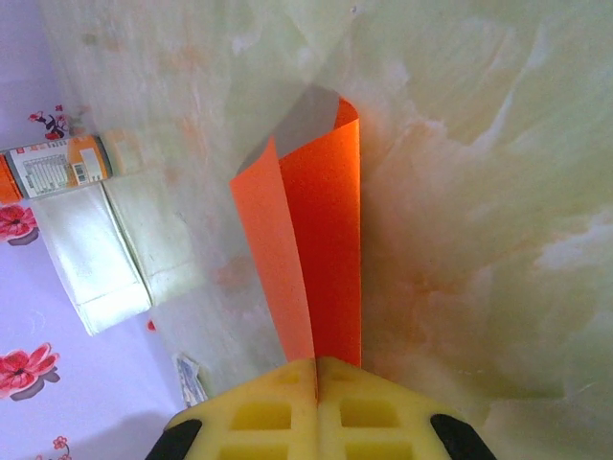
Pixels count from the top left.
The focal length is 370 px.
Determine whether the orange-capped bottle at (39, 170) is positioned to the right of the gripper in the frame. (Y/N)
N
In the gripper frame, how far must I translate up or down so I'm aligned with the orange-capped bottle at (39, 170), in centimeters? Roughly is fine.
down by 3 cm
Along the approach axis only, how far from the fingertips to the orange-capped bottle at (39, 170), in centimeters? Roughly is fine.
30 cm
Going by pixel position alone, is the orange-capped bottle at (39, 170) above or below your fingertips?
above
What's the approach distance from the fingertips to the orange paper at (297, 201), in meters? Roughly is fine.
0.03 m
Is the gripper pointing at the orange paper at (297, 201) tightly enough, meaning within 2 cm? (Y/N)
N
